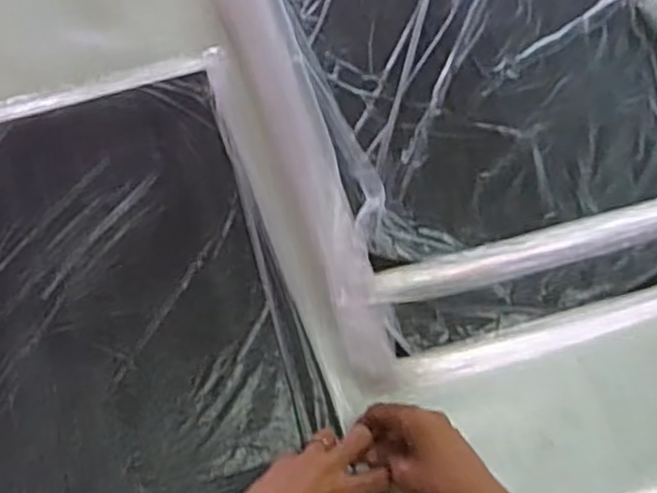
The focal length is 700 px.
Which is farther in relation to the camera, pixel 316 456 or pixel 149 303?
pixel 149 303

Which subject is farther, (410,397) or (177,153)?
(177,153)

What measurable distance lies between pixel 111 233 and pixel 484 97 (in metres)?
0.396

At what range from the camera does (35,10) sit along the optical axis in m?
0.773

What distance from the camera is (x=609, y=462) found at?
2.173 feet

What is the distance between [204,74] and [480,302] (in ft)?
1.287

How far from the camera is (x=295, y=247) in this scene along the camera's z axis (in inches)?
27.13

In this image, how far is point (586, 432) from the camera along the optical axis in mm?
668

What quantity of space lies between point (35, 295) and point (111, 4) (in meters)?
0.376

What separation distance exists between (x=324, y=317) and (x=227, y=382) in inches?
4.32

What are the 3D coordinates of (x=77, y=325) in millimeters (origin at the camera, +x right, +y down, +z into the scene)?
(-238, 75, 639)

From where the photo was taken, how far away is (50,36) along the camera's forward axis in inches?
30.40

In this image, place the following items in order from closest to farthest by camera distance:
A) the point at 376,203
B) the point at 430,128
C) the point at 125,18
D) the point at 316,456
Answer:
the point at 316,456 < the point at 376,203 < the point at 430,128 < the point at 125,18

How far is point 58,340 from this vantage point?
631mm

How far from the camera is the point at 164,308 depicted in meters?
0.657

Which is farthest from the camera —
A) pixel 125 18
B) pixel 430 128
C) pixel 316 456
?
pixel 125 18

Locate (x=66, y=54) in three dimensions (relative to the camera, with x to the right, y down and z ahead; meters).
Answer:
(-0.304, -0.223, 0.774)

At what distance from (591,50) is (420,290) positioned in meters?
0.329

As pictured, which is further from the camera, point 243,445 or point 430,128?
point 430,128

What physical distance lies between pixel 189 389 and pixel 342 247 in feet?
0.624

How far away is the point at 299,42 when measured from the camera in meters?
0.701

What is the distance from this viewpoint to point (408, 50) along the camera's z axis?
28.41 inches

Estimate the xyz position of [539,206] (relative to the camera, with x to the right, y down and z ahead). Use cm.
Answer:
(18.9, -3.7, 65.9)
